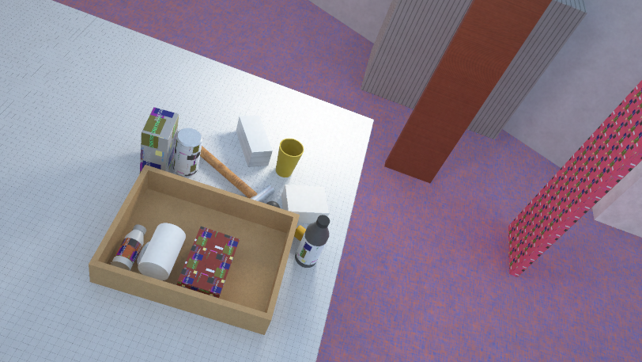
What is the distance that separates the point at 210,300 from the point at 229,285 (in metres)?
0.118

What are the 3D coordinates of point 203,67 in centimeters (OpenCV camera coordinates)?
(-37.5, -36.0, 173.9)

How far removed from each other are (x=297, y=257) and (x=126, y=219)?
16.45 inches

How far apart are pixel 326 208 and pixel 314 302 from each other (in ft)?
0.839

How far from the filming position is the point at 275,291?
3.983ft

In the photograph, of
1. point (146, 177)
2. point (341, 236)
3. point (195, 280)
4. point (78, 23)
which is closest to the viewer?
point (195, 280)

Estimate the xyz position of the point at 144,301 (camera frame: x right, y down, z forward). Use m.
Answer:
(-0.388, 0.264, 1.194)

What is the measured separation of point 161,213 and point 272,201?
0.912ft

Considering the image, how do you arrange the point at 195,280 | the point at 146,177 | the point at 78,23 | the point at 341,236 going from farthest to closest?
1. the point at 78,23
2. the point at 341,236
3. the point at 146,177
4. the point at 195,280

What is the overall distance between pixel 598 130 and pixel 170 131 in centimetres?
187.3

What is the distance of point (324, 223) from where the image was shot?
125.5cm

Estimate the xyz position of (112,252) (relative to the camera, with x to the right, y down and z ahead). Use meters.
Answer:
(-0.477, 0.163, 1.244)

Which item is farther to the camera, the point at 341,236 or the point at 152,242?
the point at 341,236

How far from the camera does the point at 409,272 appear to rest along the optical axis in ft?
8.329

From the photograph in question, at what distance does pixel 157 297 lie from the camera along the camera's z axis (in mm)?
1183

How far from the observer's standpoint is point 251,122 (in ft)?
5.092

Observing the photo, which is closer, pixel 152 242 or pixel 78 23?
pixel 152 242

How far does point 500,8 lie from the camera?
2.194 meters

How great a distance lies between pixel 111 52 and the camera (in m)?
1.668

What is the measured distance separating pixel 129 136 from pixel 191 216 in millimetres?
308

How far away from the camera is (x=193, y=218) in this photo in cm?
136.3

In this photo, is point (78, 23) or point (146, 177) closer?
point (146, 177)

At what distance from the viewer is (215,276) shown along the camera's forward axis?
3.955 feet
